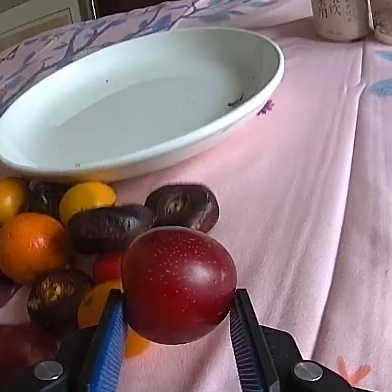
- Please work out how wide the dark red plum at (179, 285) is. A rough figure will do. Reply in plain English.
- 35 mm wide.
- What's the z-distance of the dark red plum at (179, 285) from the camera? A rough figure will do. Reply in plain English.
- That's 107 mm.
